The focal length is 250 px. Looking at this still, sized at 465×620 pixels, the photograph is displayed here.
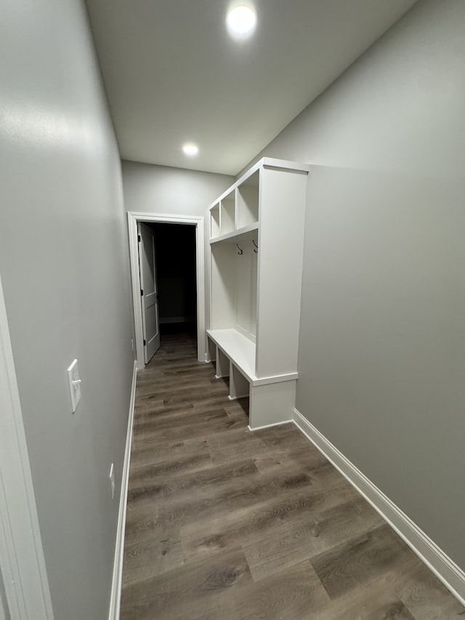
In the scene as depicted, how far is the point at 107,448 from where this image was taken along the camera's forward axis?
1177 millimetres

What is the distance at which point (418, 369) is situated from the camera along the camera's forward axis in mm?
1287

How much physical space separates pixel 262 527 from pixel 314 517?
0.32 m

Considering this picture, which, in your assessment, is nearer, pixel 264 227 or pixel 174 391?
pixel 264 227

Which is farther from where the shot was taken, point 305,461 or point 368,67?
point 305,461

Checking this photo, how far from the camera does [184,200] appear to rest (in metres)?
3.34

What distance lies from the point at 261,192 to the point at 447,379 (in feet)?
5.35

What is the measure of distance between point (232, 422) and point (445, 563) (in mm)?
1535

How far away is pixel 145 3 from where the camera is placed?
1.25 metres

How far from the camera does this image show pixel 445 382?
1.18m

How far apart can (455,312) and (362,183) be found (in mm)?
927

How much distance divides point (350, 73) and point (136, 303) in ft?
10.1

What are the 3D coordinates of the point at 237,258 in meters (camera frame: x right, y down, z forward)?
(0.07, -0.68, 3.29)

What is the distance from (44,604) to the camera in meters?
0.45

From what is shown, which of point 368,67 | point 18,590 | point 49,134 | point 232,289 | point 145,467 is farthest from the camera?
point 232,289

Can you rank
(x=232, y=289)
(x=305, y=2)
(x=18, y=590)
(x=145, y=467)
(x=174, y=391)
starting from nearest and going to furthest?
1. (x=18, y=590)
2. (x=305, y=2)
3. (x=145, y=467)
4. (x=174, y=391)
5. (x=232, y=289)

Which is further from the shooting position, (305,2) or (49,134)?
(305,2)

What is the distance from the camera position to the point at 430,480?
1251mm

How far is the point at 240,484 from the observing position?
5.48 ft

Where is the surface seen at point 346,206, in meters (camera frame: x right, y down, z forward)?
(0.77, -0.69, 1.67)

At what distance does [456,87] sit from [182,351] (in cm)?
400

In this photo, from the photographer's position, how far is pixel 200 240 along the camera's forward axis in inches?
137

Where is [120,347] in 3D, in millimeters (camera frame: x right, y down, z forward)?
(-887, 300, 1976)
